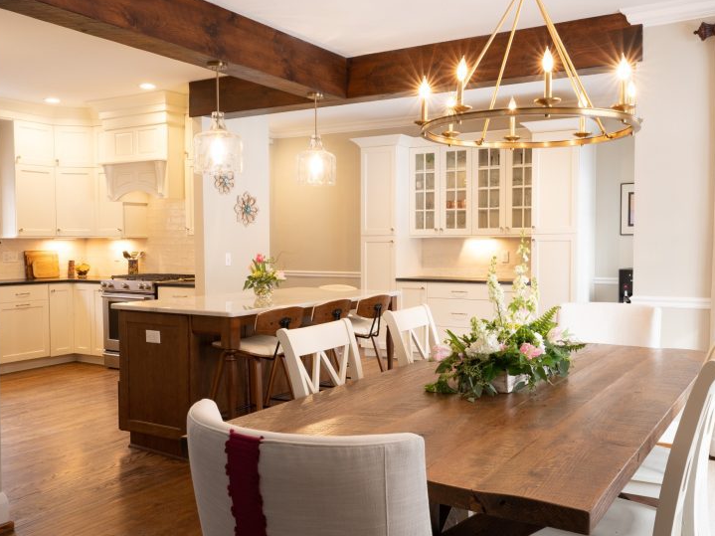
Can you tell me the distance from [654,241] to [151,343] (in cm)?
304

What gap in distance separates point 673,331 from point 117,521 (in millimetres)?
3140

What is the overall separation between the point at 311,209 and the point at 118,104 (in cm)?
240

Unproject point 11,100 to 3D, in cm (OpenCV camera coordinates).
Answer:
(-321, -155, 651)

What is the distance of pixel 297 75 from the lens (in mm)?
4482

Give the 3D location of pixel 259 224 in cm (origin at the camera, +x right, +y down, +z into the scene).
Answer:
(-90, -40, 633)

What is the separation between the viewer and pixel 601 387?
2.24 metres

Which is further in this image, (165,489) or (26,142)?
(26,142)

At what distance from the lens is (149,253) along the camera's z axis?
23.7 feet

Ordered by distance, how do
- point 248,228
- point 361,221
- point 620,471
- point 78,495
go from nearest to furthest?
point 620,471
point 78,495
point 248,228
point 361,221

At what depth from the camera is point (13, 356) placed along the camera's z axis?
6.48m

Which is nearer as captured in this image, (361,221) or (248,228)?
(248,228)

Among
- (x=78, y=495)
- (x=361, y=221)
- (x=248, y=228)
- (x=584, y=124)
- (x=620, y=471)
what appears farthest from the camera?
(x=361, y=221)

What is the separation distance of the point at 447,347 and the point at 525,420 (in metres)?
0.58

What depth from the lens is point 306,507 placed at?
105 centimetres

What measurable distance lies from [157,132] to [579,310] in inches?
168

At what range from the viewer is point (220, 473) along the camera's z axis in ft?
3.68

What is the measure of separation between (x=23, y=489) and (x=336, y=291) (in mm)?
2455

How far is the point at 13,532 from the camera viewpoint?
9.78 ft

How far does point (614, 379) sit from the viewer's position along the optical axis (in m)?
2.37

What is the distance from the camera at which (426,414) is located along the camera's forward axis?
6.26 ft

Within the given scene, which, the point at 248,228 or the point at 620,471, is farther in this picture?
the point at 248,228

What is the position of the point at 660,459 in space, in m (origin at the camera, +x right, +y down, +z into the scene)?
(1.09, 0.69, 2.41)
